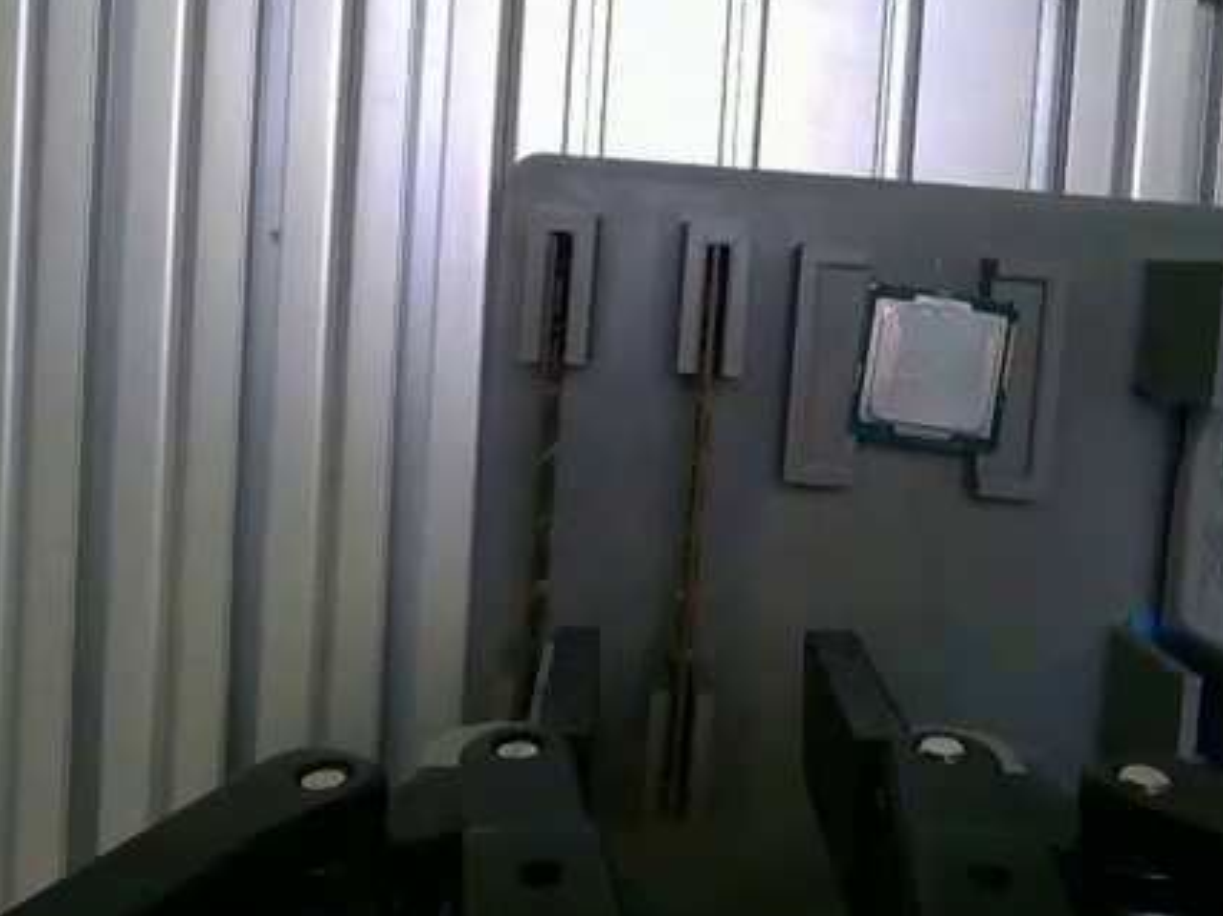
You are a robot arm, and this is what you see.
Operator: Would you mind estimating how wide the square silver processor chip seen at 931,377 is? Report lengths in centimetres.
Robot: 3.3
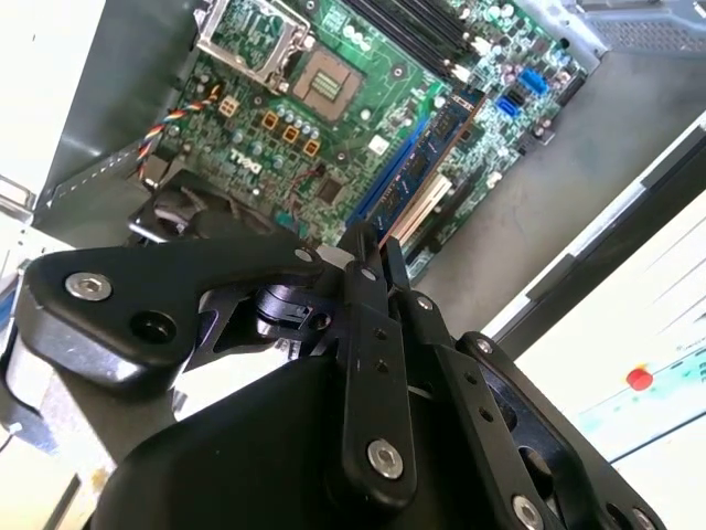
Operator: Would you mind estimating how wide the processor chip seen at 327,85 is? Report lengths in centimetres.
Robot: 4.0
